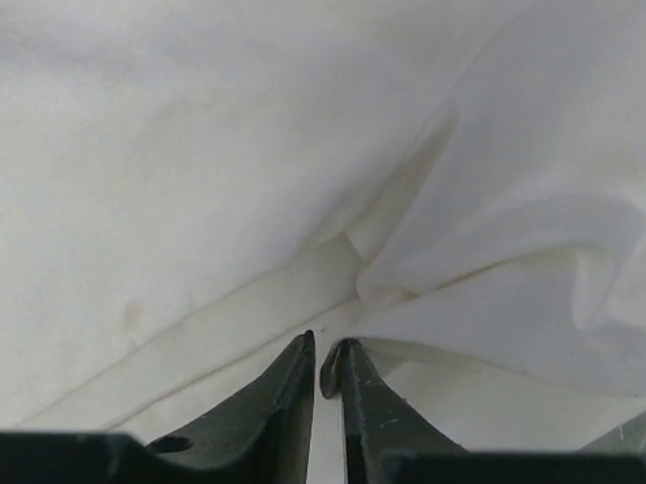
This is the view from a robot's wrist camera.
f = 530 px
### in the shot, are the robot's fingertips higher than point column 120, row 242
No

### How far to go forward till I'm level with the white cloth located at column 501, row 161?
60 mm

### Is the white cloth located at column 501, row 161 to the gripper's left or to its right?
Right

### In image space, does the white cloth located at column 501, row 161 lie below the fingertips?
No

